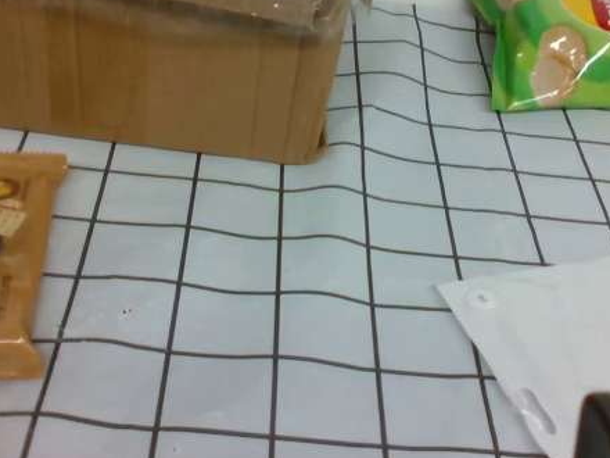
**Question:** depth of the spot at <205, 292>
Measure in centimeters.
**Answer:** 40.3 centimeters

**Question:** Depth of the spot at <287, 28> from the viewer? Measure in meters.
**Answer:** 0.411 meters

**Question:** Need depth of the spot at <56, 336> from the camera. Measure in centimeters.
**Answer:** 37.1 centimeters

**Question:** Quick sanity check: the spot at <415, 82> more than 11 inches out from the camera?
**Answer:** yes

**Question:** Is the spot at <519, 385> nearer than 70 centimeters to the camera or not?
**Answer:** yes

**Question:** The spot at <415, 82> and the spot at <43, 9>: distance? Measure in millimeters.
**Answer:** 253 millimeters

